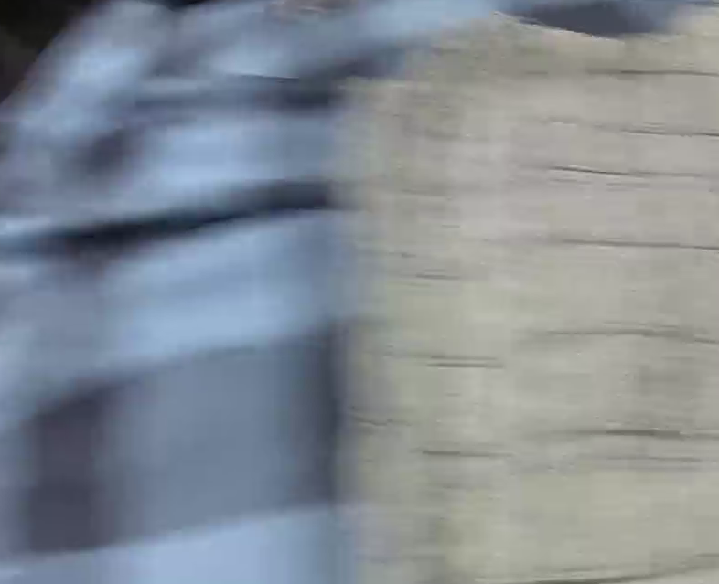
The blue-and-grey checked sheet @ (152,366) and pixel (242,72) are 283 mm apart.
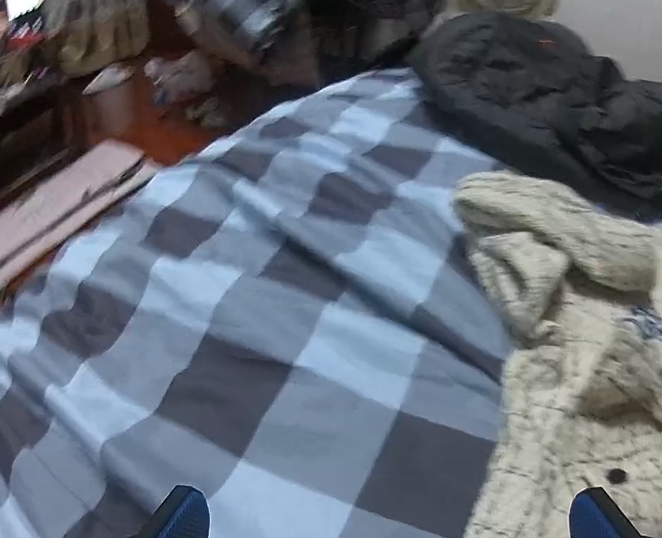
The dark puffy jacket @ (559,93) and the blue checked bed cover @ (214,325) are 628 mm apart.
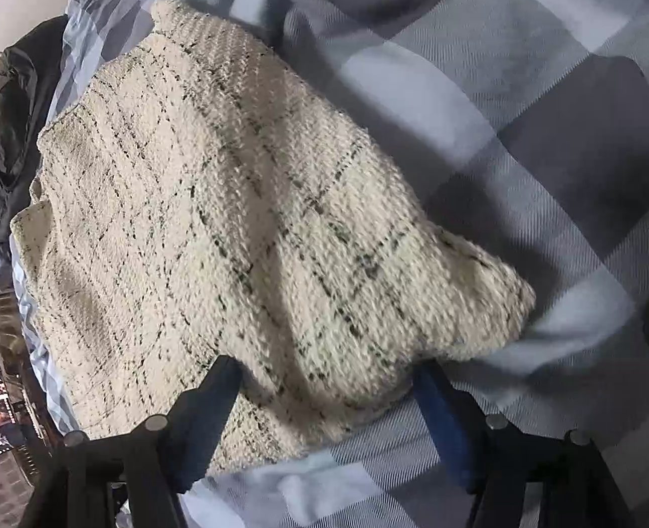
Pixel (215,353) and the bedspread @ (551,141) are 137 mm apart.
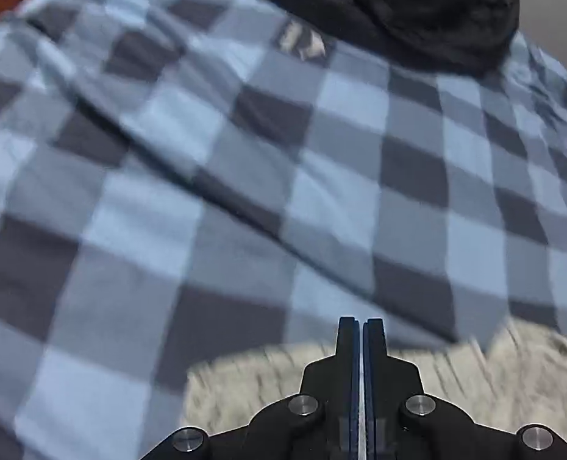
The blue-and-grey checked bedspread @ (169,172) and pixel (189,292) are 101 mm apart.
